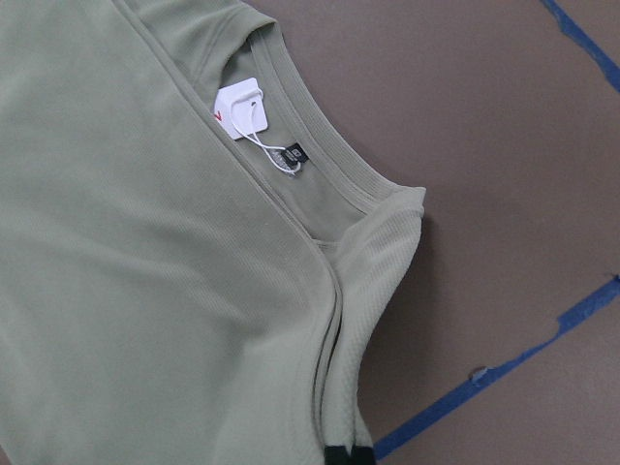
**Question:** How far is the spot at pixel (468, 29) from me, looking through this camera? Use centimeters.
**Answer:** Looks like 29 cm.

**Question:** How far is the spot at pixel (113, 412) from me, looking through this camera? Use centimeters.
**Answer:** Looks like 33 cm.

**Question:** How far is the spot at pixel (134, 218) from me, looking through this camera? Use centimeters.
**Answer:** Looks like 34 cm.

**Question:** How far is the spot at pixel (132, 169) from me, looking through this camera? Use centimeters.
**Answer:** Looks like 34 cm.

**Question:** How far is the spot at pixel (549, 417) from me, looking through this camera? Use centimeters.
**Answer:** Looks like 27 cm.

**Question:** How far is the spot at pixel (449, 167) from me, looking through this camera? Use centimeters.
**Answer:** Looks like 29 cm.

**Question:** Depth to the spot at pixel (166, 94), please. Use centimeters.
**Answer:** About 34 cm from the camera.

